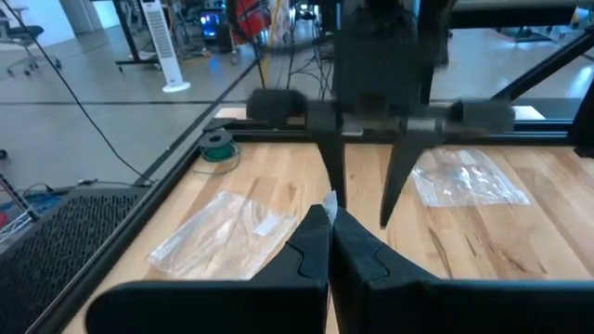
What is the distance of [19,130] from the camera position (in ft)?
8.966

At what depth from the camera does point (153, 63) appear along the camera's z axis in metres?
3.956

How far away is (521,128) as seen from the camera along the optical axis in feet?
1.946

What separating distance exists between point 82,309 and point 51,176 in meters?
2.227

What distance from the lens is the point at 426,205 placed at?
45.1cm

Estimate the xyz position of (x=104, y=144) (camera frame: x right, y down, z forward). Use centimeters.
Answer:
(-156.2, -20.6, 238.9)

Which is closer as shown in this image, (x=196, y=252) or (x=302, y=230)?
(x=302, y=230)

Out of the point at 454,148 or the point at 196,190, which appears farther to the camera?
the point at 454,148

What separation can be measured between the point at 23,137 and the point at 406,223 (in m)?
3.374

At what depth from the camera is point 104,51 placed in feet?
15.922

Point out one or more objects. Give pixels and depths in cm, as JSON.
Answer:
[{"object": "small spool", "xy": [218, 147], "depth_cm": 58.8}]

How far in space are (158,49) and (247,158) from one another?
3124 mm

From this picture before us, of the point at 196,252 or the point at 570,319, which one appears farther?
the point at 196,252

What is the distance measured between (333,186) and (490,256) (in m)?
0.264

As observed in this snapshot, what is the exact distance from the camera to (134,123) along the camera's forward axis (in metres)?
2.674

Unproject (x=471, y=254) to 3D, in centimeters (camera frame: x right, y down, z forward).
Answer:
(21.6, 10.6, 37.3)

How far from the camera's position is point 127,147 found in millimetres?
2301

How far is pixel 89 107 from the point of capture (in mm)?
3087
